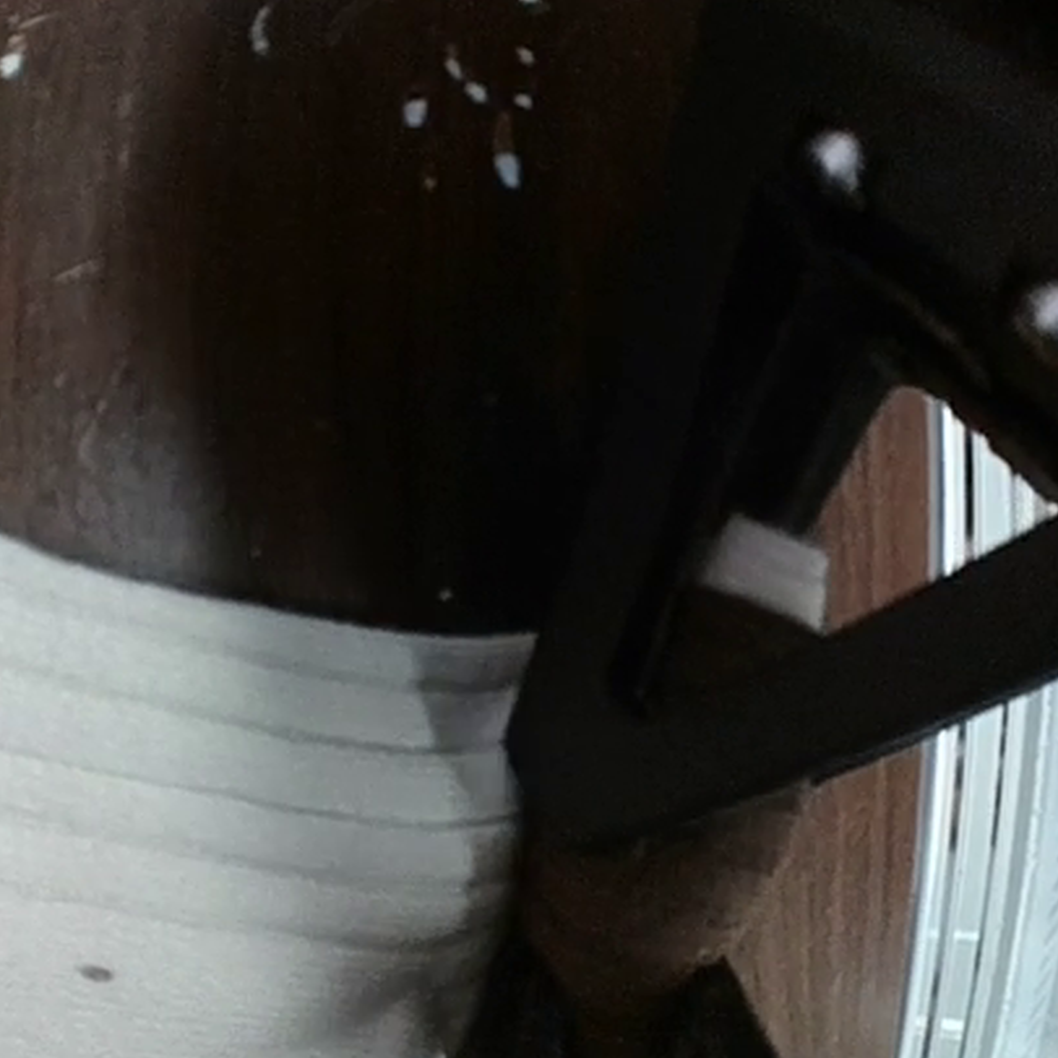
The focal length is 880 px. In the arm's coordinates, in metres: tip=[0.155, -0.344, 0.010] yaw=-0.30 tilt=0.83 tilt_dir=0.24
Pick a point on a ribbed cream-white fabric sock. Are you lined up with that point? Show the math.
Ribbed cream-white fabric sock: pixel (115, 853)
Going straight down, the gripper lands at: (561, 954)
Error right in the image: about -0.051 m
Error up in the image: about 0.026 m
Image right, in the arm's axes = (cos(yaw), sin(yaw)) = (cos(-0.30), sin(-0.30)) = (0.955, -0.296)
Image up, in the arm's axes = (-sin(yaw), cos(yaw)) = (0.296, 0.955)
Move = error right * image right + error up * image up = -0.051 * (0.955, -0.296) + 0.026 * (0.296, 0.955) = (-0.041, 0.040) m
Target = tip + move = (0.155, -0.344) + (-0.041, 0.040) = (0.114, -0.304) m
Distance to move = sqrt((-0.041)^2 + 0.040^2) = 0.057 m
Lined up (within 0.02 m)? 0.057 >= 0.02, so no
